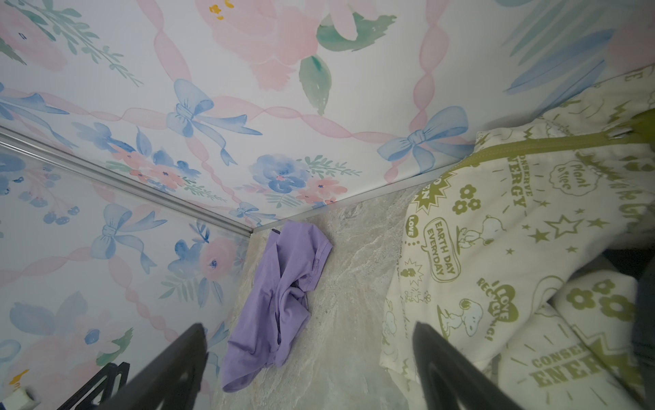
Width-wise, the lavender cloth at pixel (274, 318) comes in at 15.2 cm.
